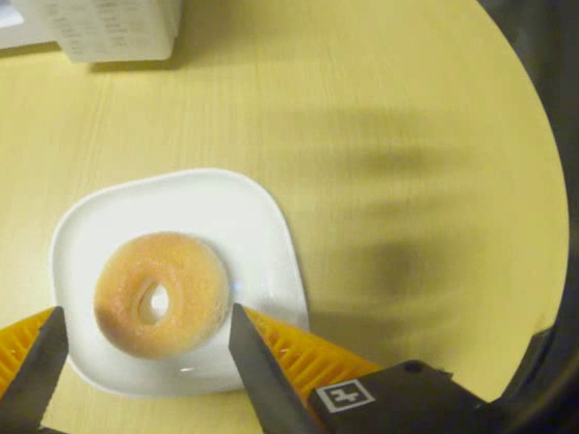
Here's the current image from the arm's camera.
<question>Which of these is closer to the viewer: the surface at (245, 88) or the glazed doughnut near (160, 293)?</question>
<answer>The glazed doughnut near (160, 293)</answer>
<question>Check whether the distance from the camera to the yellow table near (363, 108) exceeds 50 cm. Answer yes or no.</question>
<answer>No</answer>
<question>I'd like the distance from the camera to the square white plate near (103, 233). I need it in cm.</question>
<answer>18 cm</answer>
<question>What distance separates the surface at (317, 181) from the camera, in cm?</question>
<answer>21 cm</answer>
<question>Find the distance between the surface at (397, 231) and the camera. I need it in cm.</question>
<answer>22 cm</answer>
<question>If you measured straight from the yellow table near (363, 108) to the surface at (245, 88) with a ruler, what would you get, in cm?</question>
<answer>9 cm</answer>
